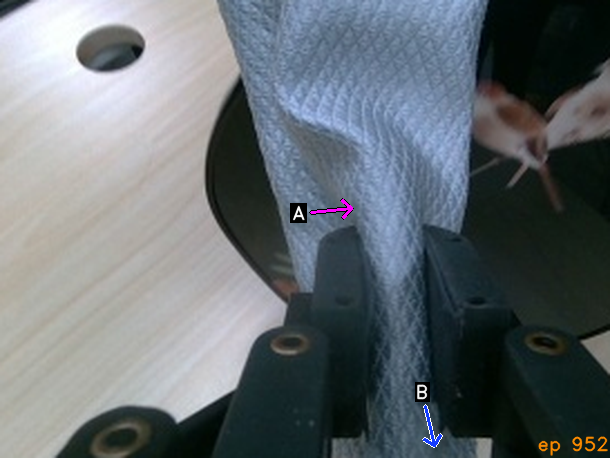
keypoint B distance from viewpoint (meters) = 0.09
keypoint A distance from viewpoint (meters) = 0.09
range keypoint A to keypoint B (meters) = 0.05
